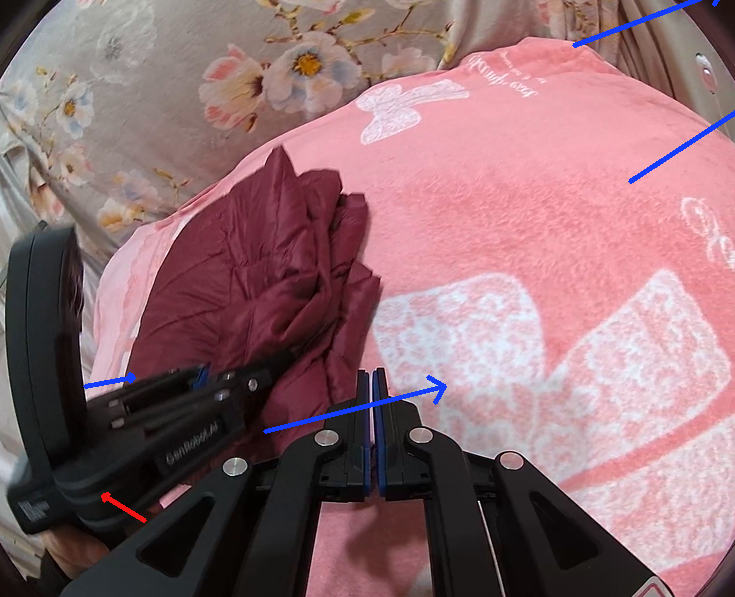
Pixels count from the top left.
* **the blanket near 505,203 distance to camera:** 0.212 metres
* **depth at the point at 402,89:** 0.508 metres
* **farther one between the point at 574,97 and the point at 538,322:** the point at 574,97
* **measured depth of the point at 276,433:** 0.145 metres
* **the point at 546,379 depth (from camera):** 0.126 metres
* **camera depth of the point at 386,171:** 0.334 metres
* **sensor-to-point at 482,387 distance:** 0.144 metres
